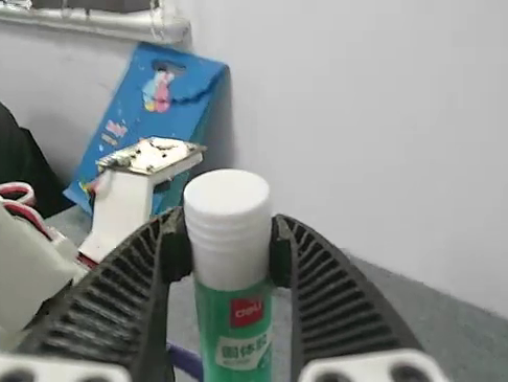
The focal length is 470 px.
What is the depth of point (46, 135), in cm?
116.0
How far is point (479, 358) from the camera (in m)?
0.451
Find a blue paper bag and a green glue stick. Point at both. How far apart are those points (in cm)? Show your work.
Blue paper bag: pixel (151, 115), depth ≈ 69.7 cm
Green glue stick: pixel (226, 236), depth ≈ 11.1 cm
Difference in the image plane ≈ 16.2 cm
Depth difference = 69.7 - 11.1 = 58.6 cm
Distance = sqrt(difference in the image plane^2 + depth difference^2) = sqrt(16.2^2 + 58.6^2) = 60.8 cm
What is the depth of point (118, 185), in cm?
21.3
